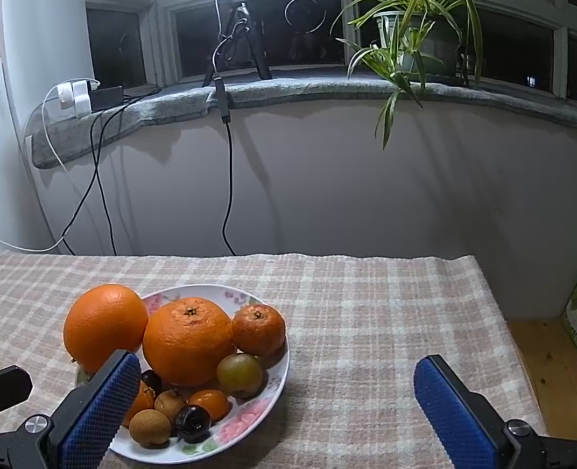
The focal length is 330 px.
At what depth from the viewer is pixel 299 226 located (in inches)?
21.54

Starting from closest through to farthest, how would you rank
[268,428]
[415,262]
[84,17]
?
1. [268,428]
2. [415,262]
3. [84,17]

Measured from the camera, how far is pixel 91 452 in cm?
6.2

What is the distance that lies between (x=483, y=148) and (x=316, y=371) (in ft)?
1.350

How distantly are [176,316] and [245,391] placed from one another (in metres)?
0.073

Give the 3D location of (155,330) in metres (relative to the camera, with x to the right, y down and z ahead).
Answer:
(-0.096, 0.068, 0.218)

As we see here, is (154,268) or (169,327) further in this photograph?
(154,268)

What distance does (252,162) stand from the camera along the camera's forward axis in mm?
502

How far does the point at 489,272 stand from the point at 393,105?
1.298 ft

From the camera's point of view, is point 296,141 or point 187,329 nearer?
point 187,329

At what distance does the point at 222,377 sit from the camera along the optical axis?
204mm

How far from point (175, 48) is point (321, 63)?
56.7 centimetres

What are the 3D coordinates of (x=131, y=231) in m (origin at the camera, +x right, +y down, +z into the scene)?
(-0.308, -0.009, 0.598)

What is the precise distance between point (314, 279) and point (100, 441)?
0.300m

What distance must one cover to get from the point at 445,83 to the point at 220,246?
1.525 ft

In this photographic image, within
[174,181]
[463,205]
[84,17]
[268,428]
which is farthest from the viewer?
[84,17]

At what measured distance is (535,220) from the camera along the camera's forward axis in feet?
1.539

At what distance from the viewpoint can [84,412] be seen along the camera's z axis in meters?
0.066

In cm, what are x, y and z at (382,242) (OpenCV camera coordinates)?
(15.8, 1.1, 53.8)

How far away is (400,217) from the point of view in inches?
20.18

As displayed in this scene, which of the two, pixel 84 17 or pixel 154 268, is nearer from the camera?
pixel 154 268

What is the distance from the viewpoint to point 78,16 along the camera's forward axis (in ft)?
1.989

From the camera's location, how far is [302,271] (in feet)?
1.214
